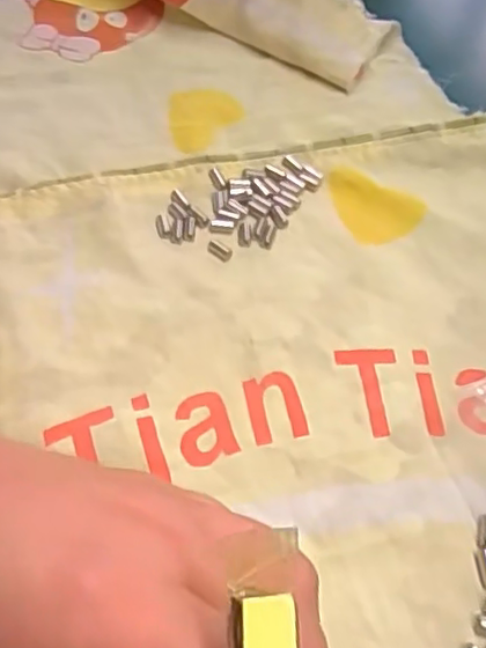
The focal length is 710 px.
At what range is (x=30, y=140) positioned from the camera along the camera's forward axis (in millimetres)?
324

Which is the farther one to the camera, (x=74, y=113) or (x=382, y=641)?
(x=74, y=113)

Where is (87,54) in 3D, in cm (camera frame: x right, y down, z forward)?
(-8.5, -14.7, 36.5)

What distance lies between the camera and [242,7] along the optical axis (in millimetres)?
365

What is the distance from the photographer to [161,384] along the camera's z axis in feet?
0.841

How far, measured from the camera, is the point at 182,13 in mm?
377

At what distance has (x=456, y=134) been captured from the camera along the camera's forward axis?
340mm

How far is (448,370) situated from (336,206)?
8.8cm

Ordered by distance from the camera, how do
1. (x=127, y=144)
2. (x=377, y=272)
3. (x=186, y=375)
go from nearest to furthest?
(x=186, y=375), (x=377, y=272), (x=127, y=144)

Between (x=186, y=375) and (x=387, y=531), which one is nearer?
(x=387, y=531)

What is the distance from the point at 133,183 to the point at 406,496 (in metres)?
0.167

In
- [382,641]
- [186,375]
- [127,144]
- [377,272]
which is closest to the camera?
[382,641]

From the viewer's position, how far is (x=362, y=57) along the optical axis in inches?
14.02

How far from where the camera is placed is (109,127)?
331mm

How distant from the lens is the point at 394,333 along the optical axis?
27.9cm

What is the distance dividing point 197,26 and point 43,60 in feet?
0.296

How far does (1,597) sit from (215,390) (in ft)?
0.383

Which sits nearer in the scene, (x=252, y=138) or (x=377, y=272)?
(x=377, y=272)

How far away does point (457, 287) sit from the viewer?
292 millimetres

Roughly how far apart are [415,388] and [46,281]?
0.479ft

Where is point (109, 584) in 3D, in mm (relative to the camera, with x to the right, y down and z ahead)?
(-28, 53, 155)

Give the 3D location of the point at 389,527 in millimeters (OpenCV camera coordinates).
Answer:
(45, 61, 236)

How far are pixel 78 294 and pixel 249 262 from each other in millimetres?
72
